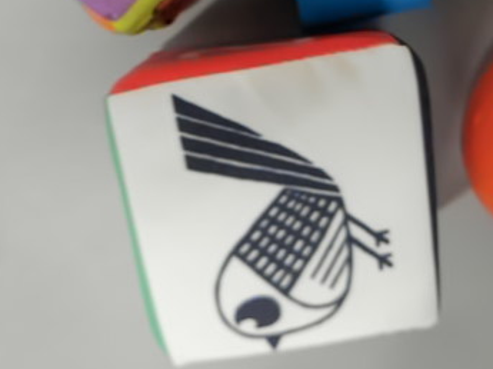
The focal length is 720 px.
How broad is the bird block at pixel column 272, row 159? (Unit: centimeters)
7.7 centimeters.
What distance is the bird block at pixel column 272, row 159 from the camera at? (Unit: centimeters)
18.4 centimeters.
